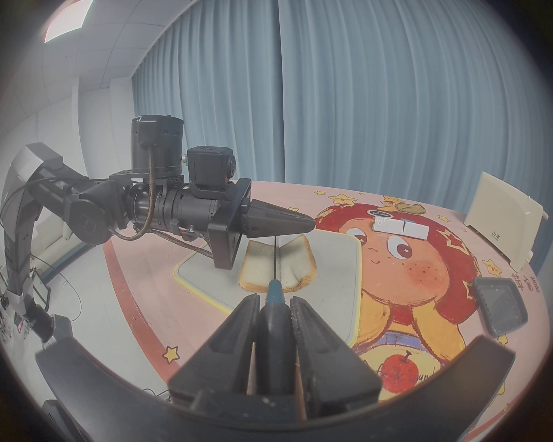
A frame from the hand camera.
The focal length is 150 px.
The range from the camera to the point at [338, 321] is 0.13 metres.
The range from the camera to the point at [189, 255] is 0.23 metres.
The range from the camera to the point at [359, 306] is 0.14 metres.
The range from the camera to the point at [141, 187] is 0.13 metres.
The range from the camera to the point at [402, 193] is 0.76 metres.
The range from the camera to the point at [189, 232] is 0.13 metres.
